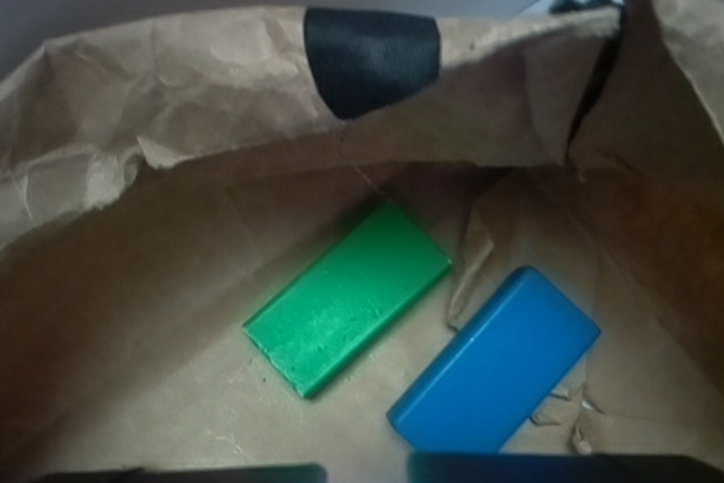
1. Which horizontal direction in the image must a gripper holding the green block seen at (x=314, y=328) go to deliver it to the blue block seen at (x=480, y=389), right or left?
right
2. Panning a tight window horizontally from the blue block seen at (x=480, y=389) toward the green block seen at (x=314, y=328): is that a pan to the left or right?
left
